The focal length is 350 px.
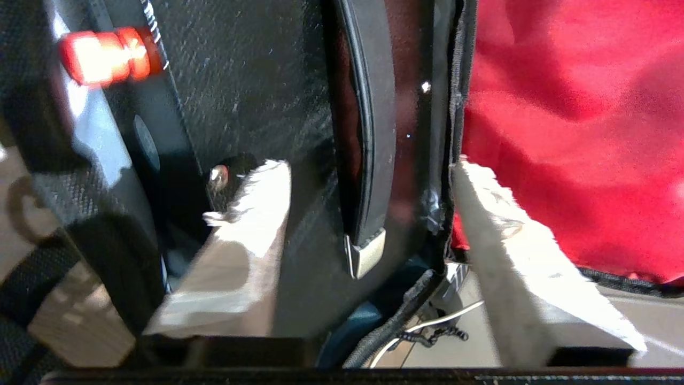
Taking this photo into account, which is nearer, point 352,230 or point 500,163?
point 352,230

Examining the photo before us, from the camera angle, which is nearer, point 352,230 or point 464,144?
point 352,230

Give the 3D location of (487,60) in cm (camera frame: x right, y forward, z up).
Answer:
(9.7, 23.3, 9.1)

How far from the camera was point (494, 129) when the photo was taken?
255 millimetres

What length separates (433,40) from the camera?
210mm

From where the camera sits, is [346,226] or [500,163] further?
[500,163]

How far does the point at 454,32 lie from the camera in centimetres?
21.1

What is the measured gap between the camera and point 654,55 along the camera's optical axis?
20.8 cm

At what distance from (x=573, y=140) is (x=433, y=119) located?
0.339 feet

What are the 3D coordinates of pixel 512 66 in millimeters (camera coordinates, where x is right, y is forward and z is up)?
(112, 228, 86)

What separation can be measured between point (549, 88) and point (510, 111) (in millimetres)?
28

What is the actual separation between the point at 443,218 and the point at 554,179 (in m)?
0.09

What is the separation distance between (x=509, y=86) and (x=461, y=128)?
4.1 centimetres

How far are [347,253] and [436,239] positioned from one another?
115mm

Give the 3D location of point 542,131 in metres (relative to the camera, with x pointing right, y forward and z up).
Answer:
(0.143, 0.246, 0.045)

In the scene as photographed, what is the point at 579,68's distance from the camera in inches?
8.65

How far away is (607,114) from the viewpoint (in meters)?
0.23

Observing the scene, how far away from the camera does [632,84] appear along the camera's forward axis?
0.22 m

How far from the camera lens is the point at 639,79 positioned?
216 mm

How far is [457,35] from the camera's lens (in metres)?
0.21

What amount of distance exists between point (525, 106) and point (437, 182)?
8.0 cm
